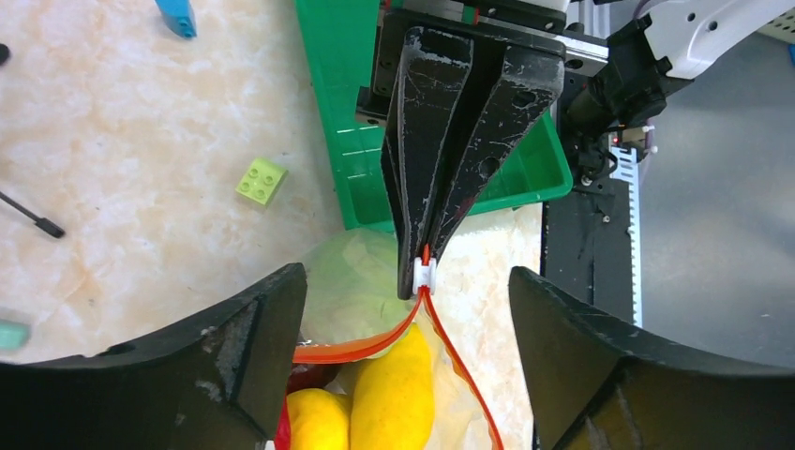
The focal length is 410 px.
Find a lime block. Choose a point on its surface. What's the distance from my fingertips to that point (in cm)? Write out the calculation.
Where the fingertips would meet: at (404, 277), depth: about 14.9 cm
Lime block: at (262, 180), depth: about 39.9 cm
Ahead = object depth - fingertip depth = 39.9 - 14.9 = 25.0 cm
Right of the fingertips: about -14.0 cm
Down from the fingertips: about -6.3 cm
Straight-line distance = sqrt(ahead^2 + right^2 + down^2) = sqrt(25.0^2 + (-14.0)^2 + (-6.3)^2) = 29.3 cm
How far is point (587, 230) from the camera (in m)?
0.489
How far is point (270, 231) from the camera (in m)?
0.408
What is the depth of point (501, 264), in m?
0.457
